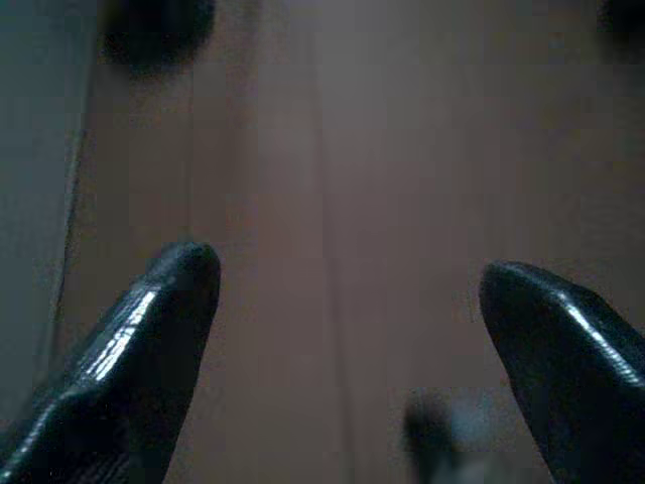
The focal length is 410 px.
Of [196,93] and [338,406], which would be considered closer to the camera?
[338,406]

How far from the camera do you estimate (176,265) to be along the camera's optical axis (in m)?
0.081

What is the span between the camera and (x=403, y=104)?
33.03 inches

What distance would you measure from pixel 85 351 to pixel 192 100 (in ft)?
3.269

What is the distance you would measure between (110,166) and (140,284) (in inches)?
39.61

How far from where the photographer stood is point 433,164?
805mm

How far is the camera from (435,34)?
34.20 inches

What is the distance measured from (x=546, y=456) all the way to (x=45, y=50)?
1.128 metres

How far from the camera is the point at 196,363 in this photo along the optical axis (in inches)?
3.32

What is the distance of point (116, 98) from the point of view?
3.347 ft

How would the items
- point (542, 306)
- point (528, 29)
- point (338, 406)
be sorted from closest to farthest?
1. point (542, 306)
2. point (338, 406)
3. point (528, 29)

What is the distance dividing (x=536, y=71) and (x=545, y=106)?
0.077 meters

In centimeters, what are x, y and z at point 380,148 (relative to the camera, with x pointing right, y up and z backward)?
(11.2, 18.6, -82.5)

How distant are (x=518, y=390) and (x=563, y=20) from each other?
101.5 centimetres

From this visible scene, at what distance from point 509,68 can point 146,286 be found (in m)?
0.940

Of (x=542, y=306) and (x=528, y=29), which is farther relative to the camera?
(x=528, y=29)

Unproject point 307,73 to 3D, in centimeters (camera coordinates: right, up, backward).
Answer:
(-3.7, 37.1, -90.5)

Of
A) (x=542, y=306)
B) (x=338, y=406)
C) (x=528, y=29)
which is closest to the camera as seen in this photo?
(x=542, y=306)

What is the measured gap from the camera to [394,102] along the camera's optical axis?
33.17 inches

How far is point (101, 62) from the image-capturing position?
108.1 cm

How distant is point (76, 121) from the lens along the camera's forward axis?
3.093 ft

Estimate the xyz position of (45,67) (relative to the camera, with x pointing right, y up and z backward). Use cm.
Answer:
(-59.7, 37.3, -87.7)
